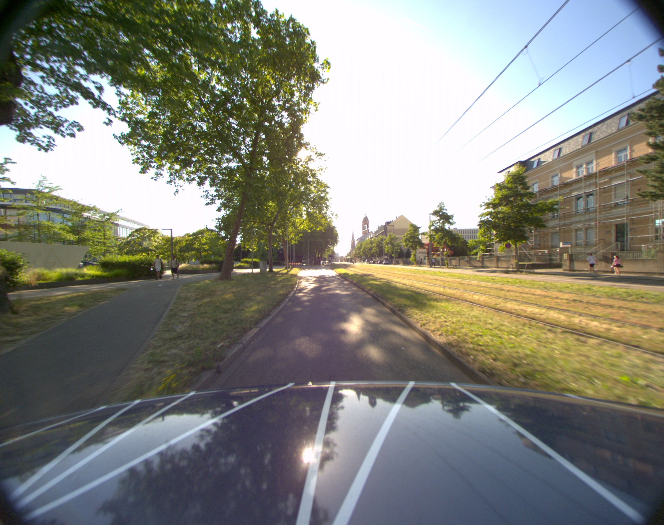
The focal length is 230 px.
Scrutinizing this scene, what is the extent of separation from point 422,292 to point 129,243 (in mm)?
47014

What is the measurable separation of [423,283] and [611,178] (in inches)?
1250

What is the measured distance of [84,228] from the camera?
3511cm

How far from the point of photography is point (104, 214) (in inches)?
1593

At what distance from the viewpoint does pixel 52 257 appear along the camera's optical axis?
1514 centimetres

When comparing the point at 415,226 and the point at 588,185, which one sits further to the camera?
the point at 415,226

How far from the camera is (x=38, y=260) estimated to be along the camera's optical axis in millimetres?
14390

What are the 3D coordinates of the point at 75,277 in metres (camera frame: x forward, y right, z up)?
(12.99, -14.34, -0.69)

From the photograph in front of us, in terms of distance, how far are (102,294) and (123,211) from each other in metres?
43.4

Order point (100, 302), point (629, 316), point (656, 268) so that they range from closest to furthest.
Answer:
point (629, 316) → point (100, 302) → point (656, 268)

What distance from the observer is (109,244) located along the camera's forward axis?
40052 millimetres

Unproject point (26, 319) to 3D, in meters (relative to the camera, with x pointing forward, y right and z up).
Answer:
(5.60, -7.38, -1.29)

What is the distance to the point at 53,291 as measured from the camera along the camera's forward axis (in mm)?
11043

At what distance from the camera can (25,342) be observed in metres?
4.54

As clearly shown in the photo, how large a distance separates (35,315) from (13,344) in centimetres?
215

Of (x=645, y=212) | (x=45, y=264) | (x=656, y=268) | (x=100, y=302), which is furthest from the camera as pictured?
(x=645, y=212)

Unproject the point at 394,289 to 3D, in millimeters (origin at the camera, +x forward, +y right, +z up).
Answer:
(11234, 2969, -1149)

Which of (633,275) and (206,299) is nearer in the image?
(206,299)

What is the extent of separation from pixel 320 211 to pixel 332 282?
2067cm

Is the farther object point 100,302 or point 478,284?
point 478,284

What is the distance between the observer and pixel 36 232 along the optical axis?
94.7 feet

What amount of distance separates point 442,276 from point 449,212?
81.8 ft

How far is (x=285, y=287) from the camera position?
1383 centimetres
